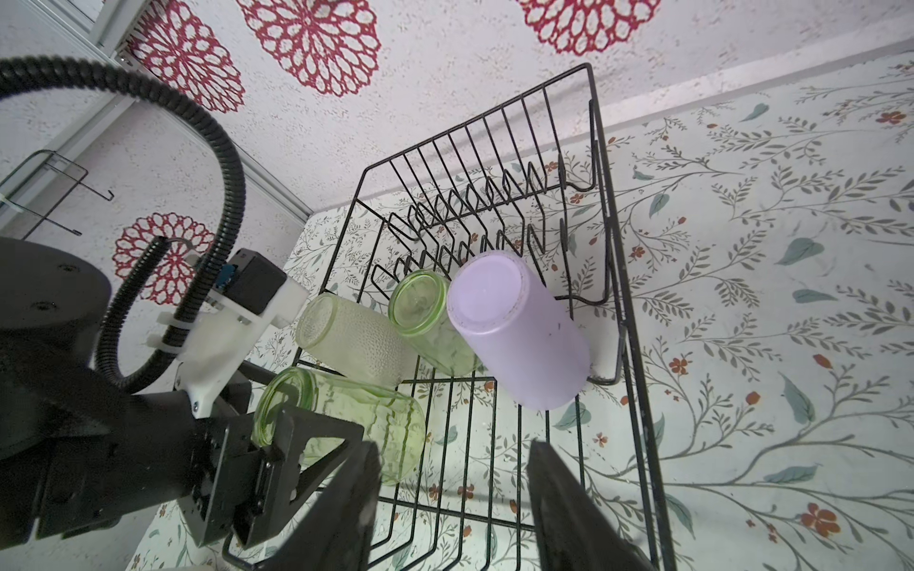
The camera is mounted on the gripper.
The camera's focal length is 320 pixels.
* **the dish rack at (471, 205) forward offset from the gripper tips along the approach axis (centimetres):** 40
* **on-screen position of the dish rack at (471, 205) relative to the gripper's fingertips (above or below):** above
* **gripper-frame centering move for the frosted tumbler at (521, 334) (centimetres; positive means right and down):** +4, +3
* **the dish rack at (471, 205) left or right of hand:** right
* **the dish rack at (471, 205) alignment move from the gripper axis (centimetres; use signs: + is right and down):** +3, +4
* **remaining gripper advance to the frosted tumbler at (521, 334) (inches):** 4
